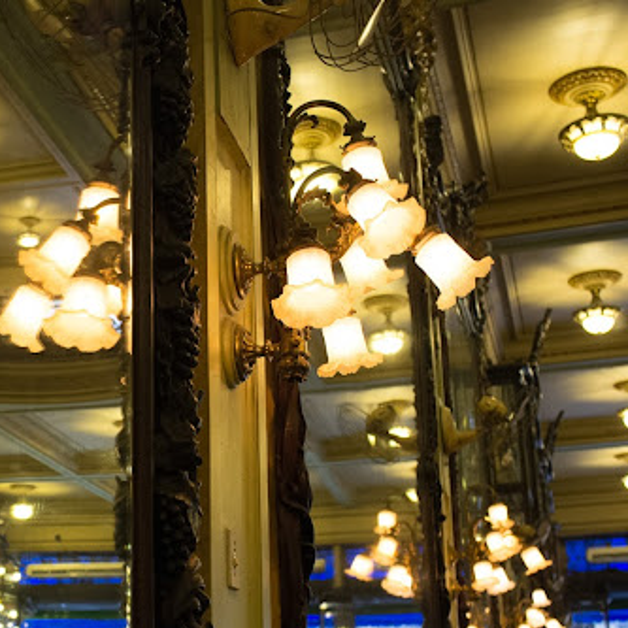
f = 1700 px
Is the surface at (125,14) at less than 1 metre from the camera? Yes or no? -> No.
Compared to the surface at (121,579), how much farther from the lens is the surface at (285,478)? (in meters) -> 0.86 metres.
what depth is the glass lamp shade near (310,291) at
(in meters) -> 2.74 metres.
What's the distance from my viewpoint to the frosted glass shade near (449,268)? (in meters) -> 2.92 metres.
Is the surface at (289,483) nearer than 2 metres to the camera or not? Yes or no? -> No.
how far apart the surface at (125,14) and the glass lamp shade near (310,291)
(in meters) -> 0.68 metres.
